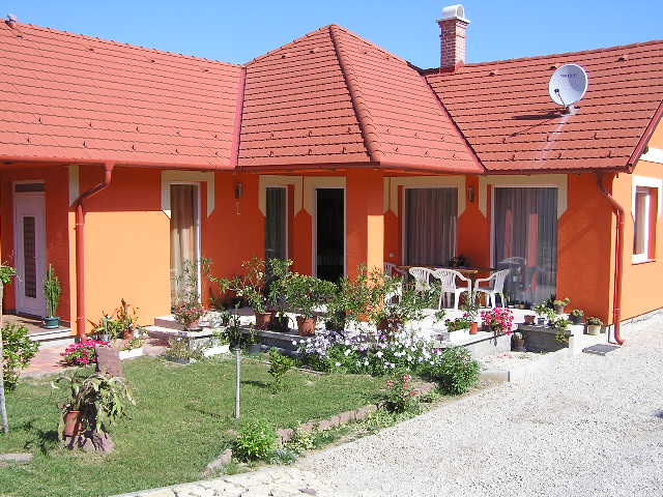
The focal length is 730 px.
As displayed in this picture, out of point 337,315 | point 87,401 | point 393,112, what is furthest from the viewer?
point 393,112

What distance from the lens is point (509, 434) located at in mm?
7809

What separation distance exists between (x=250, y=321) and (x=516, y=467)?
6.46m

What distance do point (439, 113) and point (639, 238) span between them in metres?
4.69

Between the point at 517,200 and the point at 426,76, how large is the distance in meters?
4.49

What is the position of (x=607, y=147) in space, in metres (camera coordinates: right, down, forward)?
(4.73, -1.73, 12.48)

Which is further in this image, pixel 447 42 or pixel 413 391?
pixel 447 42

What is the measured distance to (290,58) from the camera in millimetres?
15664

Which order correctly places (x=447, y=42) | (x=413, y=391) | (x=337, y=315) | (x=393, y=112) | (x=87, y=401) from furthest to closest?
(x=447, y=42) → (x=393, y=112) → (x=337, y=315) → (x=413, y=391) → (x=87, y=401)

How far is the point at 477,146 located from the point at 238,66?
5824 mm

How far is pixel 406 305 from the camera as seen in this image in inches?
414

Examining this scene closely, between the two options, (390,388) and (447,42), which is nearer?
(390,388)

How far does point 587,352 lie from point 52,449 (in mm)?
8496

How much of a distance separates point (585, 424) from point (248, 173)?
786 centimetres

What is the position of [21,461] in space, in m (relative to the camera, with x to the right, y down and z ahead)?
(-2.82, 1.93, 6.62)

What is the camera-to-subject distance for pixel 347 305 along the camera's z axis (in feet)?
34.7

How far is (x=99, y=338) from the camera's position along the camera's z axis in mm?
11422

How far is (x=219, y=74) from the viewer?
15.7 meters

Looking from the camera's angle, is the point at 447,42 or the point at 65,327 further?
the point at 447,42

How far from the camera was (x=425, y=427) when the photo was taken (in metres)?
8.04

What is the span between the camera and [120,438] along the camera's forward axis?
7.27 meters

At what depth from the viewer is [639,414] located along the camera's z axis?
859 centimetres

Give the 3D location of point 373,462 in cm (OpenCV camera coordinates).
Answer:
(40, 204, 694)
